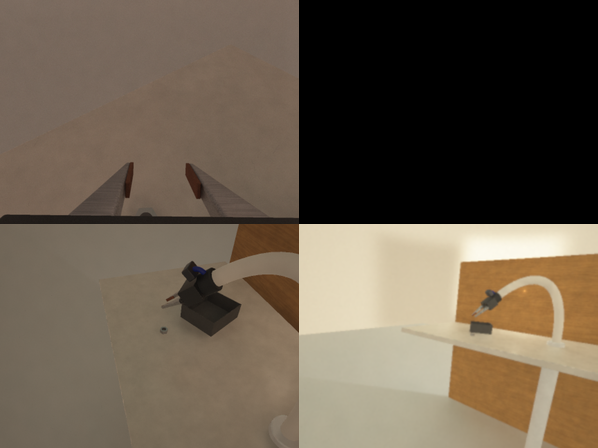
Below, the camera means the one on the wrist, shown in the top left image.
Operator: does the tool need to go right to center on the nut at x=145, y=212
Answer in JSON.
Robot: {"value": false}
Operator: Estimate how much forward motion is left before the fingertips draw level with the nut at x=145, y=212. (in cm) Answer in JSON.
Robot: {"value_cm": 7.4}
